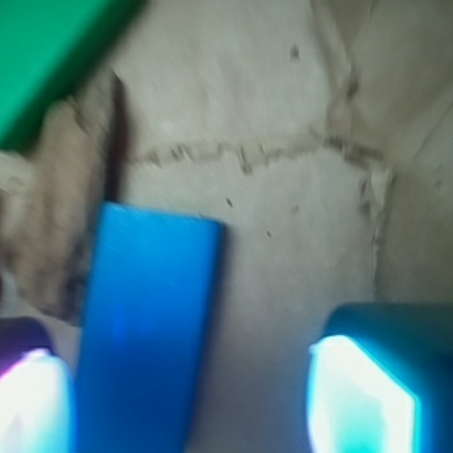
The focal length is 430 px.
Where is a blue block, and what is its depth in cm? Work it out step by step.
Location: (147, 335)
Edge pixels: (81, 328), (205, 350)
Apparent span = √((205 - 81)² + (350 - 328)²) = 126 px
Physical span ≈ 3.0 cm
Depth = focal length · physical span / apparent span = 430 · 3.0 / 126 = 10.2 cm
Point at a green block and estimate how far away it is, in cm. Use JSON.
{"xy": [36, 32], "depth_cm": 11.3}
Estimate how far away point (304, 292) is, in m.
0.107
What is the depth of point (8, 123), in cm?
11.4
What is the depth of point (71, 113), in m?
0.114
